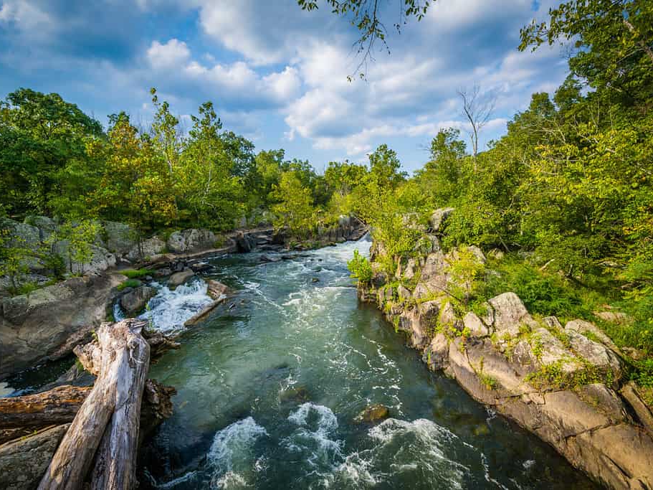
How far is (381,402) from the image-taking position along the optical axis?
755cm

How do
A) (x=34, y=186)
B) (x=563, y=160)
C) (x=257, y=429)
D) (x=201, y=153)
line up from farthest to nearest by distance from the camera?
(x=201, y=153) → (x=34, y=186) → (x=563, y=160) → (x=257, y=429)

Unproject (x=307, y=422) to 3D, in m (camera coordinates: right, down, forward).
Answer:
(-0.56, 4.91, 6.85)

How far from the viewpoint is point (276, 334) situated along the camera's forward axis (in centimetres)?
1127

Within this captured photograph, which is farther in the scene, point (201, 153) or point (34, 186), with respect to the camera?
point (201, 153)

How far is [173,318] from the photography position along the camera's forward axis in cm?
1235

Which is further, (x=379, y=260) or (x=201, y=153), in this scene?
(x=201, y=153)

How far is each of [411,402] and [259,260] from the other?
66.2ft

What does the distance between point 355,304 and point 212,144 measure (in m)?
28.1

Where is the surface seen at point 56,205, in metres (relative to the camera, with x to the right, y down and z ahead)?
(-18.16, -2.65, 15.46)

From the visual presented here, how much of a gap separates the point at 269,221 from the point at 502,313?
116 feet

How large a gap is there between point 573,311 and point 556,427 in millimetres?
3623

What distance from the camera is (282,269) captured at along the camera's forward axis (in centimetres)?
2188

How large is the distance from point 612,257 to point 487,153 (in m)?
10.8

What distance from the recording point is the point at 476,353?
804 centimetres

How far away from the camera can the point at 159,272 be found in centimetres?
1818

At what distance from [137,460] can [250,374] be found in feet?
11.8

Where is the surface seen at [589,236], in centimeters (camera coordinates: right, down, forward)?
(914, -30, 925)

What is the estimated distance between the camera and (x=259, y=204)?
4464cm

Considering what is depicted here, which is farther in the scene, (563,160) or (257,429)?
(563,160)

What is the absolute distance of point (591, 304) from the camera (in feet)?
27.1

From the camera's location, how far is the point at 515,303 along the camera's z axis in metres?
8.28

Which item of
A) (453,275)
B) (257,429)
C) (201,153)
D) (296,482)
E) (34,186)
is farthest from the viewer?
(201,153)
